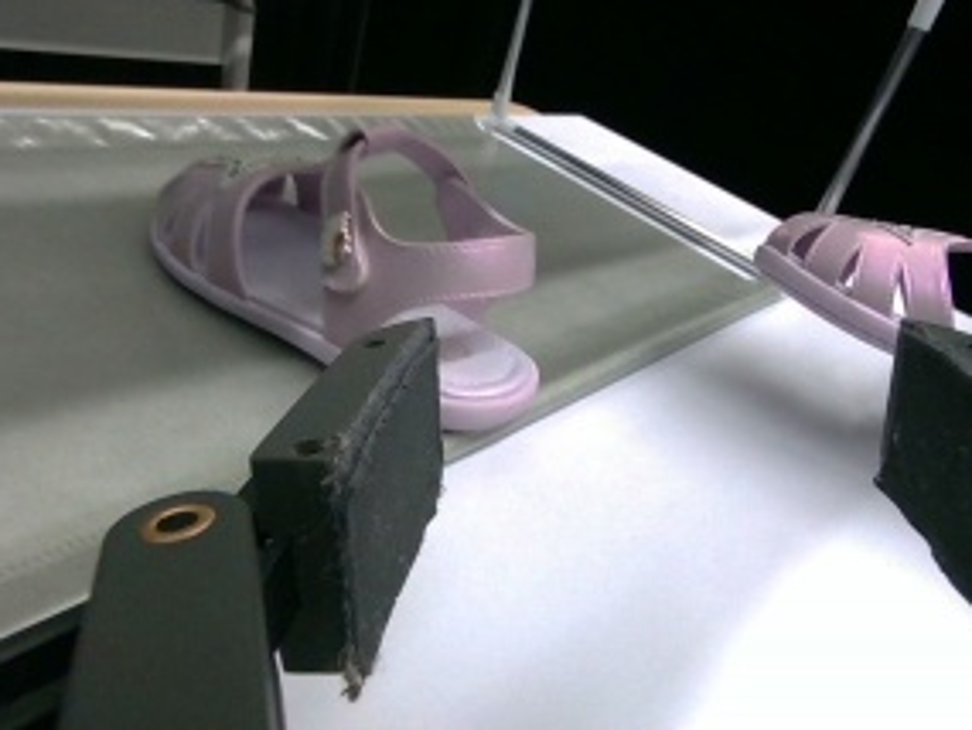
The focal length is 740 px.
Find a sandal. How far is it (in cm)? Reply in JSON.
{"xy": [271, 240], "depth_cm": 28.2}
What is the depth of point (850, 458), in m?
0.313
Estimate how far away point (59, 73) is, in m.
1.633
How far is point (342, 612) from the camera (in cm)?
7.2
